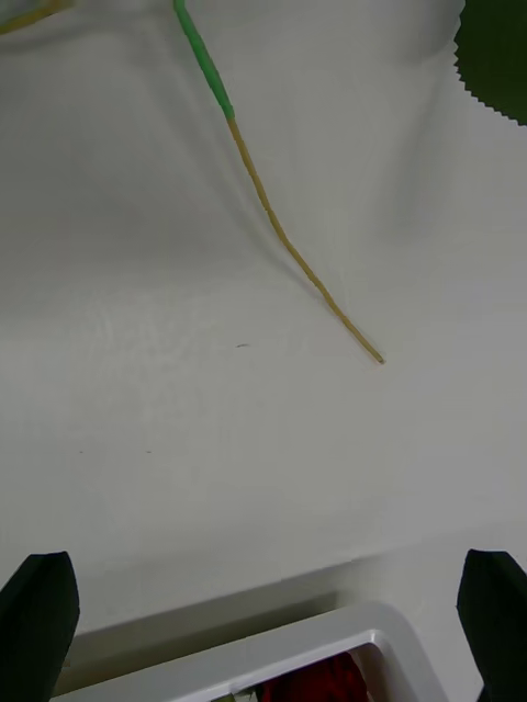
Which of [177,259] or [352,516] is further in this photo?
[352,516]

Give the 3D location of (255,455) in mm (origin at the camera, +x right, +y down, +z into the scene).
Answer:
(-1, 53, 223)

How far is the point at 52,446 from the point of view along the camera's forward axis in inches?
7.32

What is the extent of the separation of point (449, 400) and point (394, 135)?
0.151 metres

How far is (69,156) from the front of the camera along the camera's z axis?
147 mm

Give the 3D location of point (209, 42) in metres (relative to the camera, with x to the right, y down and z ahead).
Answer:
(-0.017, -0.107, 0.146)

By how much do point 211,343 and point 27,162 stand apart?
0.312ft

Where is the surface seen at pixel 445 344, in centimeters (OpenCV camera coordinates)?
(10.2, -0.4, 23.5)

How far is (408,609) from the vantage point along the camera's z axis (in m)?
0.329

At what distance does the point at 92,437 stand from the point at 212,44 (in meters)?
0.161

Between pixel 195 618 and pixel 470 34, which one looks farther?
pixel 195 618

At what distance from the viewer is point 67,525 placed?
0.204m

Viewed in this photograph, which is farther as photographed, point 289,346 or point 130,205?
point 289,346

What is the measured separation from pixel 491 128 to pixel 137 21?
0.154m

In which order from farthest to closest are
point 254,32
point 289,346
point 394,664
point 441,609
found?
point 441,609 > point 394,664 > point 289,346 > point 254,32

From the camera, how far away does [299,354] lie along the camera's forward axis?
0.680 ft

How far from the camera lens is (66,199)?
0.497ft

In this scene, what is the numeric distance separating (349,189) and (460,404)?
0.149m

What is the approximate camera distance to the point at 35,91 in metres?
0.137

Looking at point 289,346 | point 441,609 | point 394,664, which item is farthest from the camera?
point 441,609

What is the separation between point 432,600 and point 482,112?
0.337 m

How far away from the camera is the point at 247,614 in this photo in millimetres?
270

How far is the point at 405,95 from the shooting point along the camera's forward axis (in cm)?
17.5
